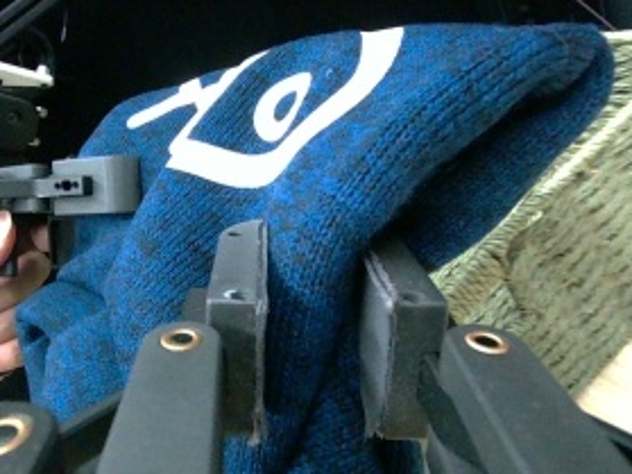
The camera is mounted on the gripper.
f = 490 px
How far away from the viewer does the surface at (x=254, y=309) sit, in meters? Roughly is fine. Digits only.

0.07

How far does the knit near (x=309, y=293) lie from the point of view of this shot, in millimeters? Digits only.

81

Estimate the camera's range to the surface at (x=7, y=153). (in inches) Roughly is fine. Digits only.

10

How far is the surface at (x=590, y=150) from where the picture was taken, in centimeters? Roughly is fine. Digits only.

23

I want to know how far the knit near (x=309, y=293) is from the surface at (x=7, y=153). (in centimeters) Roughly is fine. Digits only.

26

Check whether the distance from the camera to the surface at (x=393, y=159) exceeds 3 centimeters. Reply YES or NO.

YES

